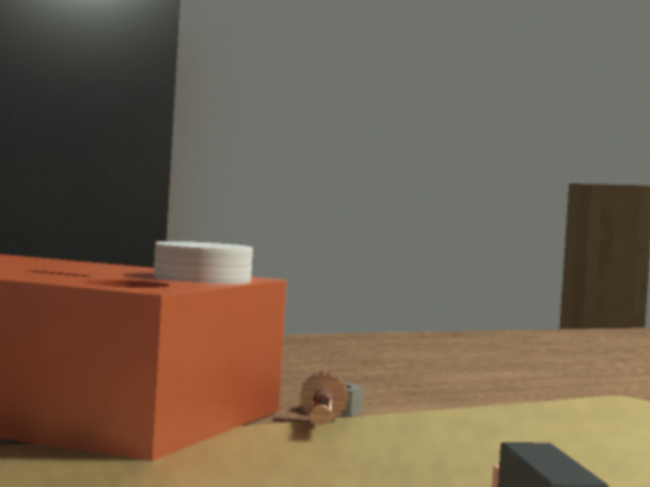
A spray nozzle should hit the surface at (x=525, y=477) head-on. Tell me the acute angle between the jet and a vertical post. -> 89°
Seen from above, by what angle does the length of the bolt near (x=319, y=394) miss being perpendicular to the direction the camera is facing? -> 88°
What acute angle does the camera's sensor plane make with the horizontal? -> 88°
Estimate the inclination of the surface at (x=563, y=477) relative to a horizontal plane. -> 1°
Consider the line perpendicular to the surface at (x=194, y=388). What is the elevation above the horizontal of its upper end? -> 0°
